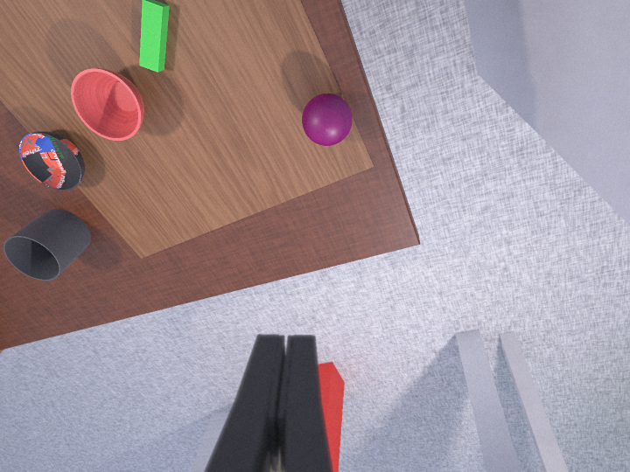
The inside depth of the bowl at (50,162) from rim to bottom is 25 mm.
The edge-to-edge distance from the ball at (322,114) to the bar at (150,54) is 171 mm.
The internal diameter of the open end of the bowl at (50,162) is 80 mm.
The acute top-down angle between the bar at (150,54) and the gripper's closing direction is 72 degrees.
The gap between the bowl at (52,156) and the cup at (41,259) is 57 mm.
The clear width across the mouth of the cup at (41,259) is 77 mm.
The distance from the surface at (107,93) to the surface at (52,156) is 143 mm.
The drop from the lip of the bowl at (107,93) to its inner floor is 41 mm.
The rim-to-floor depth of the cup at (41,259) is 75 mm.
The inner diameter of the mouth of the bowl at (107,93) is 75 mm.
